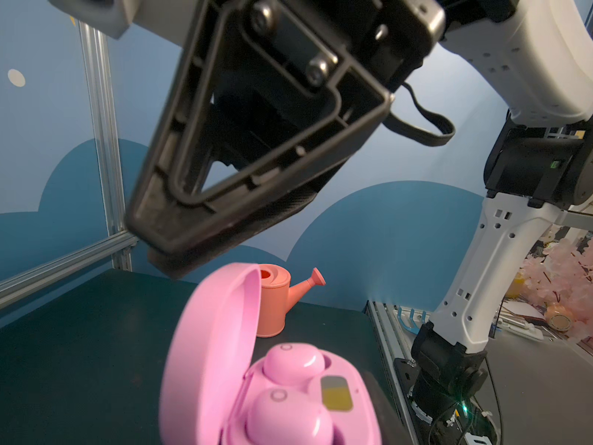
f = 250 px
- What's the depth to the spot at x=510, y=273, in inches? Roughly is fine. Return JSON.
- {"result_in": 12}
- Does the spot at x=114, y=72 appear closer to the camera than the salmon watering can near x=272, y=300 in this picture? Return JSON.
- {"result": false}
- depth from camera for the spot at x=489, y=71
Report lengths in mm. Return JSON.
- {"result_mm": 218}
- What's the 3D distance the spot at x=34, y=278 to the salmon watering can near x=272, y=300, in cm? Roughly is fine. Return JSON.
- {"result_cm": 43}
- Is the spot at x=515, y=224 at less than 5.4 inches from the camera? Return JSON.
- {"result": false}
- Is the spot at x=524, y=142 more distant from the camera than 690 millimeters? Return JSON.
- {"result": false}
